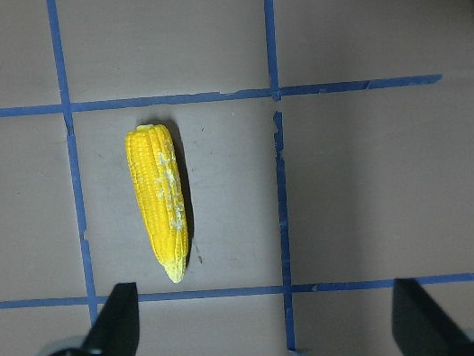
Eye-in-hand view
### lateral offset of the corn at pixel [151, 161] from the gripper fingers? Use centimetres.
Left by 9.4 centimetres

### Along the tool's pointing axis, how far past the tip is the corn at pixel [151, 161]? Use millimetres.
About 279 millimetres

